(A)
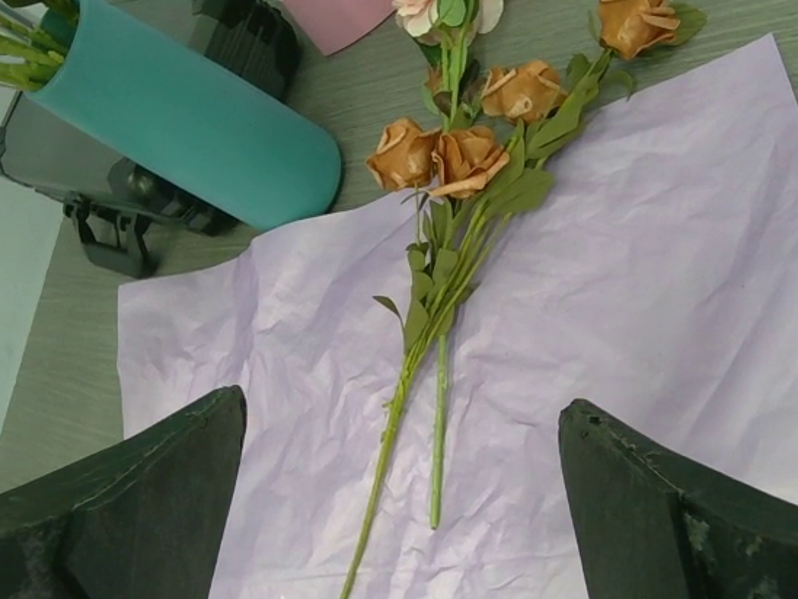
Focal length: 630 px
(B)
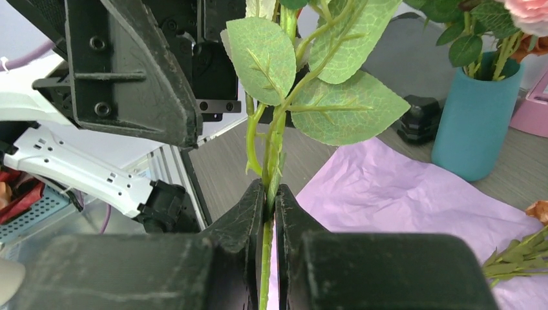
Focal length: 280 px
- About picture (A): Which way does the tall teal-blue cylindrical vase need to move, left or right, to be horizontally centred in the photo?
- Right.
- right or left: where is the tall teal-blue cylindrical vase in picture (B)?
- Right.
